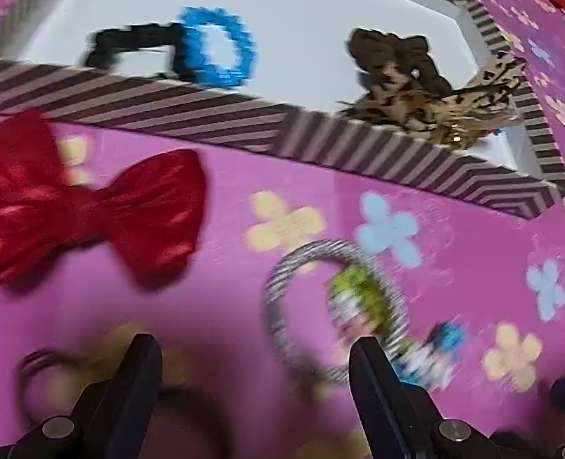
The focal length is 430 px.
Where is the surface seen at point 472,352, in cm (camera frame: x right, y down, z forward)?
(9.3, 5.8, 19.0)

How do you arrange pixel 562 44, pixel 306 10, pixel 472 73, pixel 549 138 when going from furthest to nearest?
pixel 562 44
pixel 472 73
pixel 306 10
pixel 549 138

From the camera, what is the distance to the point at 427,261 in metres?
0.207

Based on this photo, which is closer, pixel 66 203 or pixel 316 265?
pixel 66 203

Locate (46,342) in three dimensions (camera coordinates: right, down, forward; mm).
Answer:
(-86, 41, 139)

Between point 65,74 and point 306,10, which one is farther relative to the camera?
point 306,10

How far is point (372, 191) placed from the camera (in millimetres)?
218

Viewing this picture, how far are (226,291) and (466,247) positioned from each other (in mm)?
132

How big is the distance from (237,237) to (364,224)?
0.207 ft

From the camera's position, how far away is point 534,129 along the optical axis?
0.838ft

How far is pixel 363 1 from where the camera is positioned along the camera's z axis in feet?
1.028

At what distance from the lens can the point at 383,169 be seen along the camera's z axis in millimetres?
211

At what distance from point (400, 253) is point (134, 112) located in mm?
139

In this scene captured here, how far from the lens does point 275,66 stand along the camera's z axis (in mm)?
241

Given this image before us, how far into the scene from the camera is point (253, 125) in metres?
0.187

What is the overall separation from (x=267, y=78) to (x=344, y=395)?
0.557ft

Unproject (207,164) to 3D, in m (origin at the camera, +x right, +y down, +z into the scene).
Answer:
(-0.034, -0.030, 0.196)

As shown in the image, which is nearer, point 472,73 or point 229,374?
point 229,374

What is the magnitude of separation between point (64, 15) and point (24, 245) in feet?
0.556

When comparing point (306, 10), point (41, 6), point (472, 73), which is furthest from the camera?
point (472, 73)

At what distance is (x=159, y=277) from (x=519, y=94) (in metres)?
0.274

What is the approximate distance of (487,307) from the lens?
20.5 cm

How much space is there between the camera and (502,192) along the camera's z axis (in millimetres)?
223
